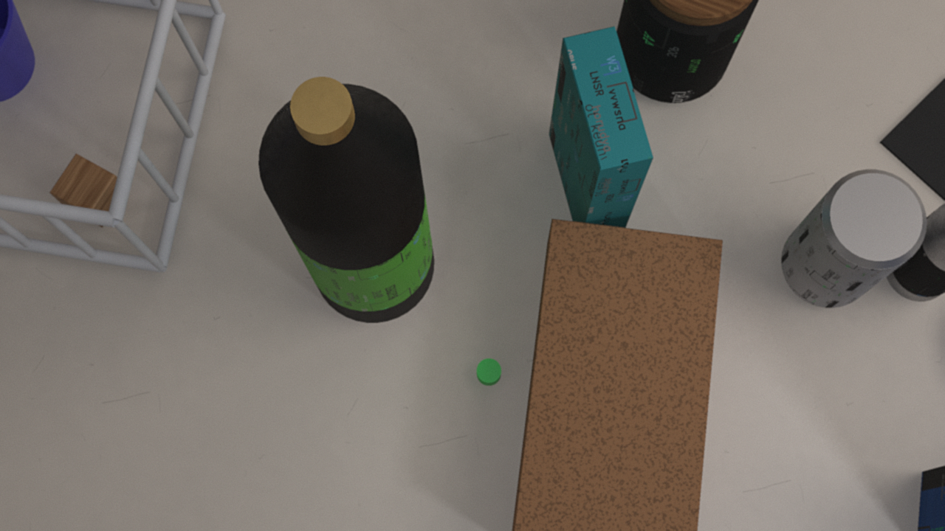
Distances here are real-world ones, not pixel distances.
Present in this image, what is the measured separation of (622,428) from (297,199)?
283 mm

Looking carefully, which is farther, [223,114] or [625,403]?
[223,114]

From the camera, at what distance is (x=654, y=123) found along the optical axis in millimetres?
945

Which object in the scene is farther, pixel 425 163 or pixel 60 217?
pixel 425 163

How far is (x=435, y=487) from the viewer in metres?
0.88

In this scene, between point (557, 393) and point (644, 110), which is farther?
point (644, 110)

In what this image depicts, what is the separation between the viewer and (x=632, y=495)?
32.09 inches

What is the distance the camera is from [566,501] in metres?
0.81

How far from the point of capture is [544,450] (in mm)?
823

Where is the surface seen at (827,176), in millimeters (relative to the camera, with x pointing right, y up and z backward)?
(262, 66, -934)

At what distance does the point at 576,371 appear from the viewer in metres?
0.83

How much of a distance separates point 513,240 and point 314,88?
328mm

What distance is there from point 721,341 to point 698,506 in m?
0.14

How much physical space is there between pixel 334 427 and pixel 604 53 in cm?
32.3

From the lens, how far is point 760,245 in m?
0.92

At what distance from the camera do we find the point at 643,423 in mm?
826

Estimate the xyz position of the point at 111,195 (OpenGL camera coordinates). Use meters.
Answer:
(-0.260, 0.050, -0.913)
